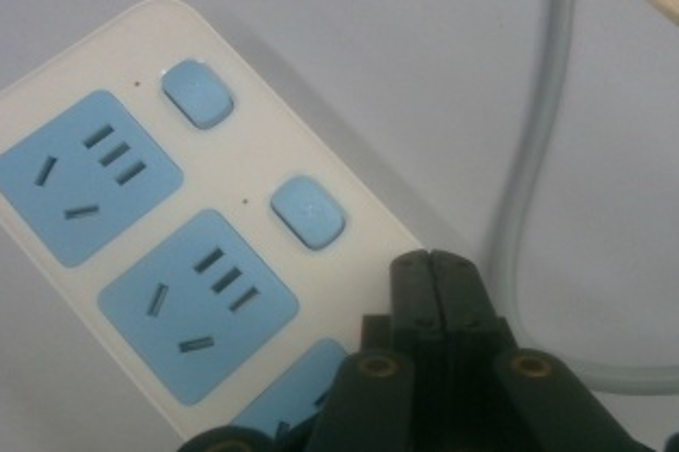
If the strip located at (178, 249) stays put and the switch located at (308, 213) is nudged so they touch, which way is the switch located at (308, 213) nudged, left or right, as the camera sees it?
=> Left
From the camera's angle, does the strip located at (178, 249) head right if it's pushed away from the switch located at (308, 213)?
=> No
